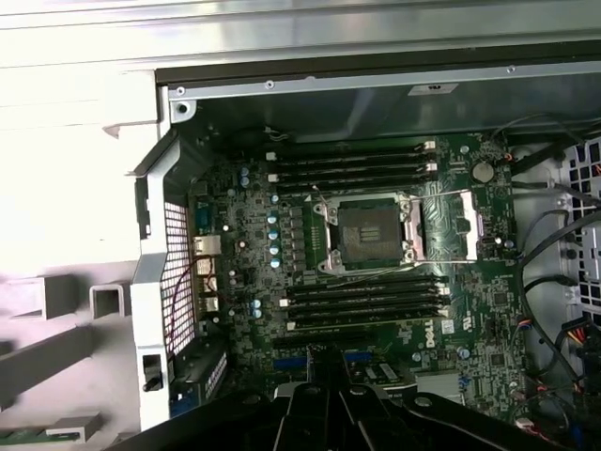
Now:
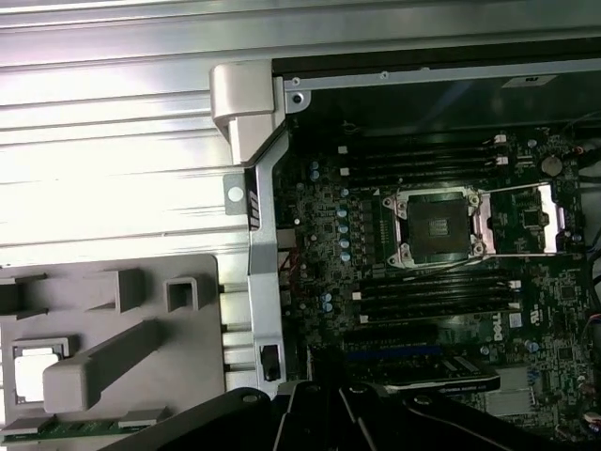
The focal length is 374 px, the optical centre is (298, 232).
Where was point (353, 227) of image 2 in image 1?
[284, 234]
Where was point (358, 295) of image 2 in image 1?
[285, 302]
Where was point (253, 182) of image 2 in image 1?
[147, 191]
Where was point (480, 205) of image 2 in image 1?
[411, 211]
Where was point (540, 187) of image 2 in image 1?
[462, 193]
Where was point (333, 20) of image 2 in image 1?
[268, 26]
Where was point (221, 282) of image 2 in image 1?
hidden
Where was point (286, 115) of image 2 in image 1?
[172, 124]
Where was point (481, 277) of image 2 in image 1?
[412, 284]
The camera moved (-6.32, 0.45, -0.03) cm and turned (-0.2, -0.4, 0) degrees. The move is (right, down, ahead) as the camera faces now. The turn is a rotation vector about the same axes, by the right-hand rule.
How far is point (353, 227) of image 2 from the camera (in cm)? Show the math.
Match in image 1: (284, 234)
Lens distortion: small
With the camera's turn undone = (284, 234) rotated by (0.2, 0.4, 0) degrees = (287, 233)
Disparity in x = 287 − 353 = -66 px
Pixels from centre = 287 − 298 = -11 px
Depth = (focal length × move right − pixels from centre × move ahead) / disparity = (374 × (-6.32) − (-11) × (-0.03)) / (-66) = (-2363.68 − 0.33) / (-66) = -2364.01 / (-66) = 35.8 cm
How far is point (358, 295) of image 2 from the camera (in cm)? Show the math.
Match in image 1: (285, 302)
Lens distortion: small
With the camera's turn undone = (285, 302) rotated by (0.2, 0.4, 0) degrees = (288, 301)
Disparity in x = 288 − 358 = -70 px
Pixels from centre = 288 − 298 = -10 px
Depth = (focal length × move right − pixels from centre × move ahead) / disparity = (374 × (-6.32) − (-10) × (-0.03)) / (-70) = (-2363.68 − 0.3) / (-70) = -2363.98 / (-70) = 33.8 cm
